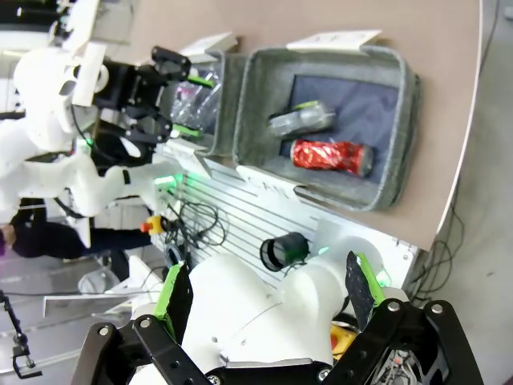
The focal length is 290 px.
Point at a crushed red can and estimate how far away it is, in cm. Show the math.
Location: (349, 156)
Edge pixels: (330, 169), (334, 143)
Size in pixels = √((334 - 330)² + (169 - 143)²) = 26 px
Real size ≈ 4.4 cm
Distance = focal length × real size / size in pixels = 290 × 4.4 / 26 = 49.1 cm
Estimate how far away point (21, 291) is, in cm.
292.9
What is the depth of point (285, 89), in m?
0.542
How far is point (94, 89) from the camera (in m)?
0.298
